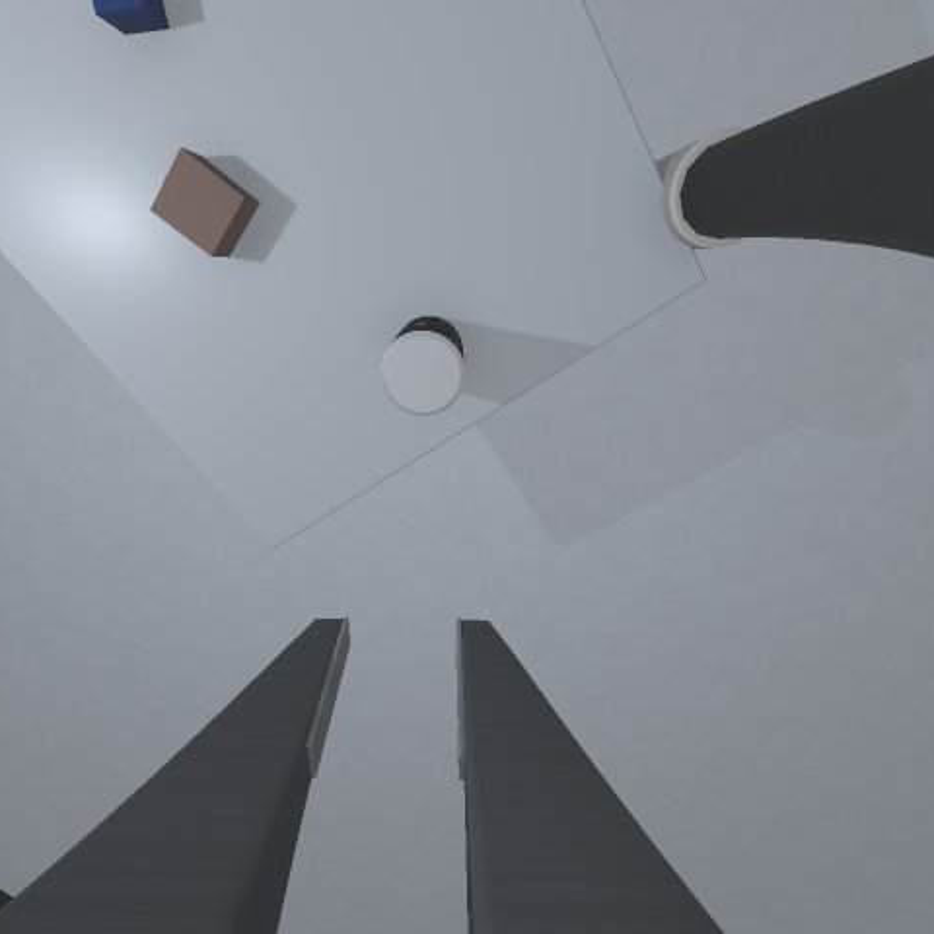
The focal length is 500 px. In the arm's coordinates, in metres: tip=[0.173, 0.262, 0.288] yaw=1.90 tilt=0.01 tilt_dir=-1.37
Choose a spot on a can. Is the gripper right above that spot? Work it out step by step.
Can: at (425, 366)
Where the gripper would land: (437, 379)
Offset right in the image ≈ -0.009 m
Offset up in the image ≈ 0.010 m
Image right, in the arm's axes = (cos(yaw), sin(yaw)) = (cos(1.90), sin(1.90)) = (-0.323, 0.946)
Image up, in the arm's axes = (-sin(yaw), cos(yaw)) = (-0.946, -0.323)
Move = offset right × image right + offset up × image up = -0.009 × (-0.323, 0.946) + 0.010 × (-0.946, -0.323) = (-0.007, -0.012) m
Target = tip + move = (0.173, 0.262) + (-0.007, -0.012) = (0.166, 0.250) m
Length of the move = √((-0.007)² + (-0.012)²) = 0.014 m
Lined up (within 0.02 m)? 0.014 < 0.02, so yes
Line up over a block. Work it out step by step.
Block: at (205, 205)
Where the gripper would land: (437, 379)
Offset right in the image ≈ -0.195 m
Offset up in the image ≈ 0.126 m
Image right, in the arm's axes = (cos(yaw), sin(yaw)) = (cos(1.90), sin(1.90)) = (-0.323, 0.946)
Image up, in the arm's axes = (-sin(yaw), cos(yaw)) = (-0.946, -0.323)
Move = offset right × image right + offset up × image up = -0.195 × (-0.323, 0.946) + 0.126 × (-0.946, -0.323) = (-0.056, -0.225) m
Target = tip + move = (0.173, 0.262) + (-0.056, -0.225) = (0.117, 0.037) m
Length of the move = √((-0.056)² + (-0.225)²) = 0.232 m
Lined up to begin with (within 0.02 m)? 0.232 ≥ 0.02, so no
